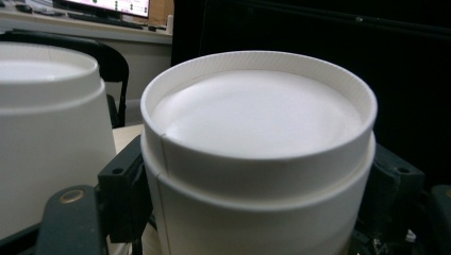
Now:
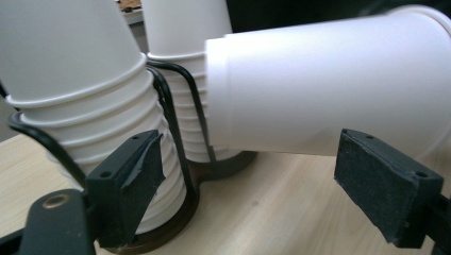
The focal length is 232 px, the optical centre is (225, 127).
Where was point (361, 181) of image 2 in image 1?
on the gripper
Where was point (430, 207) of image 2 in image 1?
on the gripper
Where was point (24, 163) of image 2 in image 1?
out of view
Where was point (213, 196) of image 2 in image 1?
out of view
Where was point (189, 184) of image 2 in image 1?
out of view
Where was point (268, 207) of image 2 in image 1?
out of view
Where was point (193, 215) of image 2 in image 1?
out of view
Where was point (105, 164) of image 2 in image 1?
on the gripper
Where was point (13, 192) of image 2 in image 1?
out of view
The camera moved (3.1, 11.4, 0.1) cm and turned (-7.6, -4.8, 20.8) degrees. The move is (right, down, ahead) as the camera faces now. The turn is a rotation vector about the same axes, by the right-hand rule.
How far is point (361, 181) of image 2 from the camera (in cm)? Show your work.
Match in image 1: it moves with the camera, so can't triangulate
Depth ≈ 8.2 cm
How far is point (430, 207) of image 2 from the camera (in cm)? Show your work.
Match in image 1: it moves with the camera, so can't triangulate
Depth ≈ 6.2 cm
